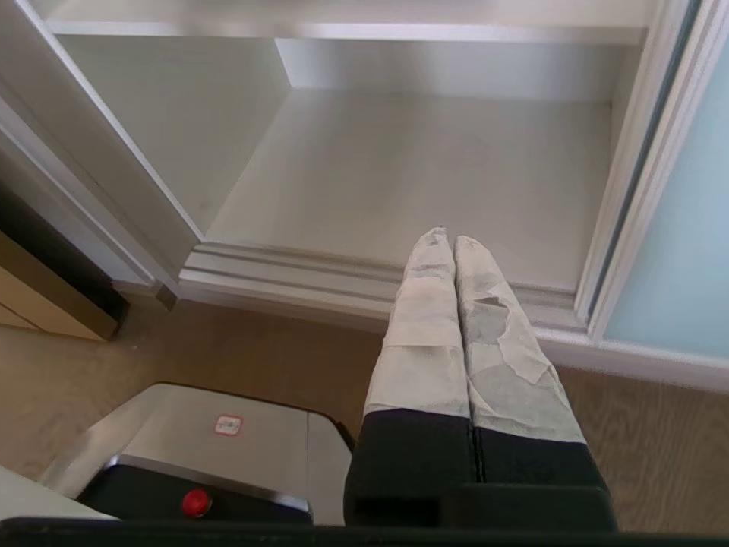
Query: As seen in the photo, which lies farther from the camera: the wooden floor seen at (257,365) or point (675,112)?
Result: The farther one is the wooden floor seen at (257,365).
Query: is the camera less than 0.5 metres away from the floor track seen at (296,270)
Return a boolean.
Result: False
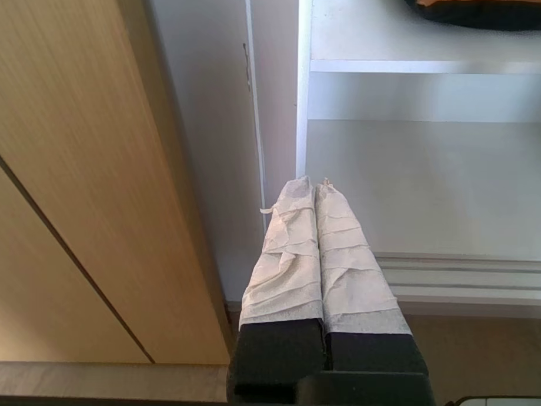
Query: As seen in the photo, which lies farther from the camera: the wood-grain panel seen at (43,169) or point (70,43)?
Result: The farther one is the wood-grain panel seen at (43,169).
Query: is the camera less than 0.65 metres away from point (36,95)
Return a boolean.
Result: True
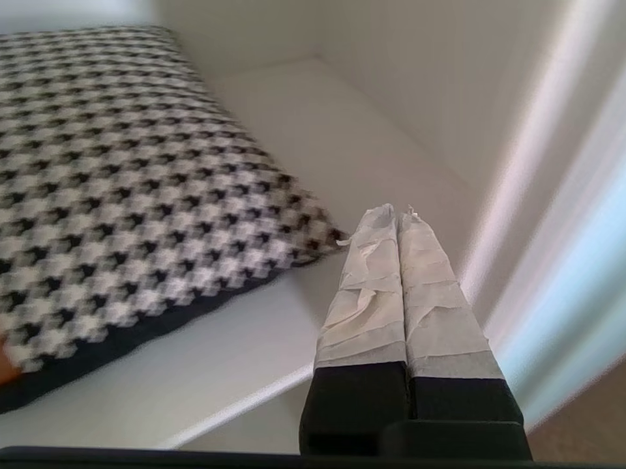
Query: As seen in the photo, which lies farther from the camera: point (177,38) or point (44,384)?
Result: The farther one is point (177,38).
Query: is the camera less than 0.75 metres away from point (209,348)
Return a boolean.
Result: True
